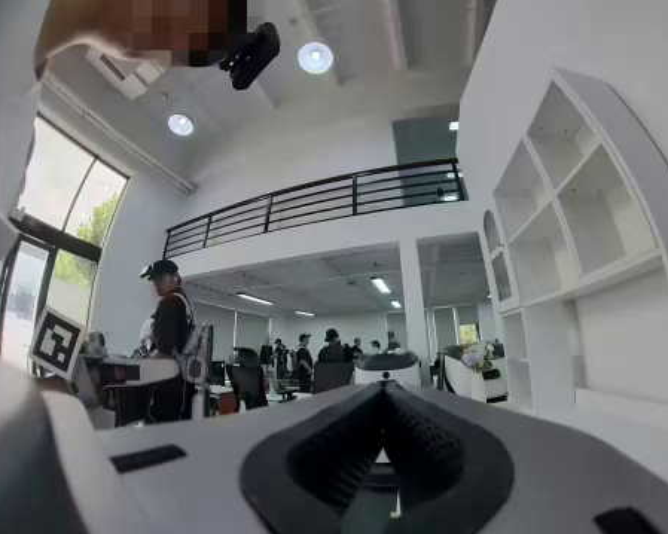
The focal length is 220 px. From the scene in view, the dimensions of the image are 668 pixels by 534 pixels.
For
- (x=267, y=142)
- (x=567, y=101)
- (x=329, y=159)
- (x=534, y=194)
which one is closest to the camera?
(x=567, y=101)

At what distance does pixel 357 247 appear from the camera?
9.267 ft

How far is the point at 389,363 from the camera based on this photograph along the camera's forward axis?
1.575 m

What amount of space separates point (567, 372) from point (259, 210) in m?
4.312

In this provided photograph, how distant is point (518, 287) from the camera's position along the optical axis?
799 mm

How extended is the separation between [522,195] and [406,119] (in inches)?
139.19

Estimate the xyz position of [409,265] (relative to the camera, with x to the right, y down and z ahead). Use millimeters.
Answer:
(873, -22, 2493)

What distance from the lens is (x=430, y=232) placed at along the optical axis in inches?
97.91

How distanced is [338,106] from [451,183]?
2.859m

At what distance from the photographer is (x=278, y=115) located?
4584mm

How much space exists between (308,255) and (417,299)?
1534mm

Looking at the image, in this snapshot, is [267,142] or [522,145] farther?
[267,142]

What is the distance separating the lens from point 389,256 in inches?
146.58

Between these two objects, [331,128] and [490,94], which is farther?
[331,128]

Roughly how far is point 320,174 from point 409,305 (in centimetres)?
269.5

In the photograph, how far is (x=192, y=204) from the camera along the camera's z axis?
198.91 inches

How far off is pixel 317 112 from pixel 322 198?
86.97 inches

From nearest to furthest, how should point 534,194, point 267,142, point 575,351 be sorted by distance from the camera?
point 575,351
point 534,194
point 267,142

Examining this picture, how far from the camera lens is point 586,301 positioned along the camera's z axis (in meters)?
0.597

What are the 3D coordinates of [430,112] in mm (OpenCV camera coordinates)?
(1607, -2854, 3366)

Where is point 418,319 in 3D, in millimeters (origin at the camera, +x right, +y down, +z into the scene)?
(913, 575, 2287)

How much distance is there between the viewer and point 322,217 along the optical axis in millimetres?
3407

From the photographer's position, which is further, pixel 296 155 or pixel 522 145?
pixel 296 155
